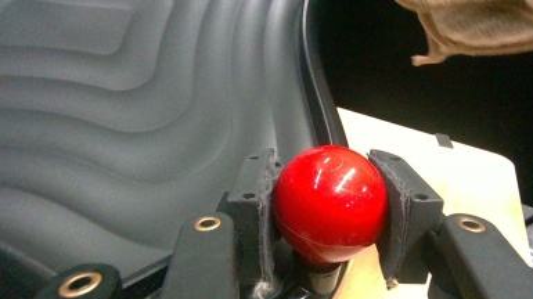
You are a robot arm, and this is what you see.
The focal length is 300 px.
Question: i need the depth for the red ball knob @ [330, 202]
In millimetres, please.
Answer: About 80 millimetres.

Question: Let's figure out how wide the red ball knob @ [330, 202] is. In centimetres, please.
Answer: About 3.2 centimetres.

